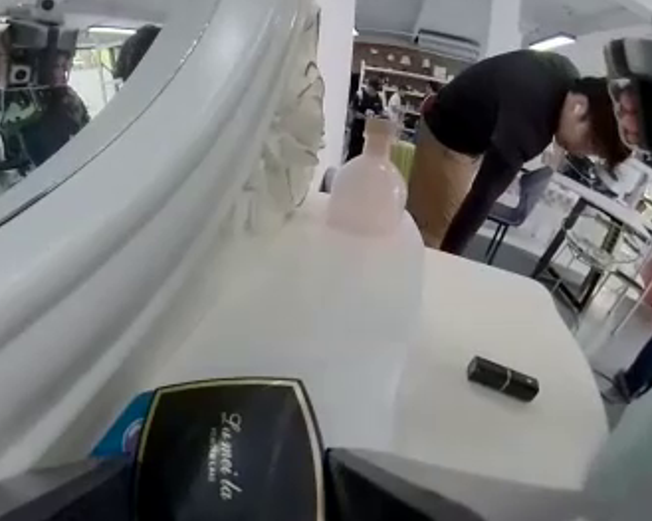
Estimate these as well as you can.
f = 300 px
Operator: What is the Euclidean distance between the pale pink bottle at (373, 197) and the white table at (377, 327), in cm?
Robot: It's about 15.2 cm.
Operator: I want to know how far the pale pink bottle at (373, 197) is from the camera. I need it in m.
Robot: Its depth is about 0.305 m.
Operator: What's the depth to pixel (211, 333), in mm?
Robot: It's roughly 161 mm from the lens.
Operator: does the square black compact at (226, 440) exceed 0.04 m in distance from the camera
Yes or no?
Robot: Yes.
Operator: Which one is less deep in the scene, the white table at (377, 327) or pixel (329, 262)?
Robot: The nearer one is the white table at (377, 327).
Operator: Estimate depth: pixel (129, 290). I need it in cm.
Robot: Estimated at 7.3 cm.
